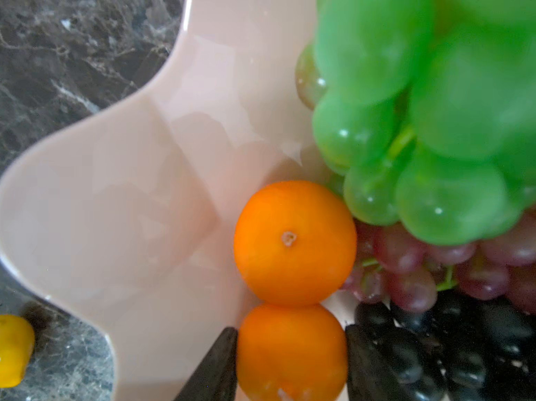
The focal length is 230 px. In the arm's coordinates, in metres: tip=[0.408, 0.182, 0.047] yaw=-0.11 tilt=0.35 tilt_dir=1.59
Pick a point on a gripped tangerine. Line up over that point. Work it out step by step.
Gripped tangerine: pixel (291, 367)
Going straight down, the gripper lands at: (290, 338)
Gap right in the image ~ 0.002 m
Gap up in the image ~ 0.004 m
Image right, in the arm's axes = (cos(yaw), sin(yaw)) = (cos(-0.11), sin(-0.11)) = (0.994, -0.110)
Image up, in the arm's axes = (-sin(yaw), cos(yaw)) = (0.110, 0.994)
Move = gap right * image right + gap up * image up = 0.002 * (0.994, -0.110) + 0.004 * (0.110, 0.994) = (0.002, 0.004) m
Goal = tip + move = (0.408, 0.182) + (0.002, 0.004) = (0.410, 0.186) m
Length of the move = sqrt(0.002**2 + 0.004**2) = 0.004 m
Lined up to begin with (within 0.02 m)? 0.004 < 0.02, so yes
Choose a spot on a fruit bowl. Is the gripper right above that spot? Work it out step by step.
Fruit bowl: pixel (122, 201)
Going straight down, the gripper lands at: (290, 338)
Gap right in the image ~ -0.047 m
Gap up in the image ~ 0.055 m
Image right, in the arm's axes = (cos(yaw), sin(yaw)) = (cos(-0.11), sin(-0.11)) = (0.994, -0.110)
Image up, in the arm's axes = (-sin(yaw), cos(yaw)) = (0.110, 0.994)
Move = gap right * image right + gap up * image up = -0.047 * (0.994, -0.110) + 0.055 * (0.110, 0.994) = (-0.041, 0.060) m
Goal = tip + move = (0.408, 0.182) + (-0.041, 0.060) = (0.367, 0.242) m
Length of the move = sqrt((-0.041)**2 + 0.060**2) = 0.073 m
Lined up (within 0.02 m)? 0.073 >= 0.02, so no
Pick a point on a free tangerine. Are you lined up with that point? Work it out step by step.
Free tangerine: pixel (295, 242)
Going straight down, the gripper lands at: (290, 338)
Gap right in the image ~ 0.002 m
Gap up in the image ~ 0.042 m
Image right, in the arm's axes = (cos(yaw), sin(yaw)) = (cos(-0.11), sin(-0.11)) = (0.994, -0.110)
Image up, in the arm's axes = (-sin(yaw), cos(yaw)) = (0.110, 0.994)
Move = gap right * image right + gap up * image up = 0.002 * (0.994, -0.110) + 0.042 * (0.110, 0.994) = (0.007, 0.042) m
Goal = tip + move = (0.408, 0.182) + (0.007, 0.042) = (0.415, 0.224) m
Length of the move = sqrt(0.007**2 + 0.042**2) = 0.043 m
Lined up (within 0.02 m)? 0.043 >= 0.02, so no
